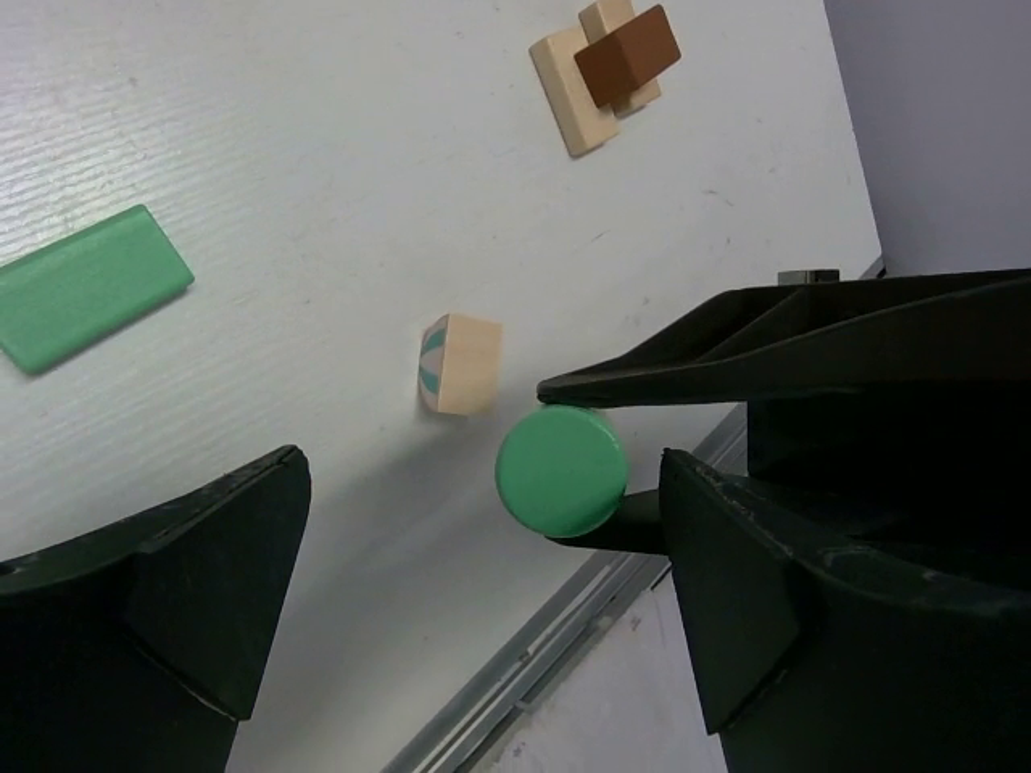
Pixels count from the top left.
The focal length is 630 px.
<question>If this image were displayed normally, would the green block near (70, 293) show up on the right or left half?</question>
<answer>Left.</answer>
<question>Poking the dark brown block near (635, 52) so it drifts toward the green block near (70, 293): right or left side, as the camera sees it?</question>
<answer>Right.</answer>
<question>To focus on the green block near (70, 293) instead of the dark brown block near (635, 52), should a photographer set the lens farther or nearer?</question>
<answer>Nearer.</answer>
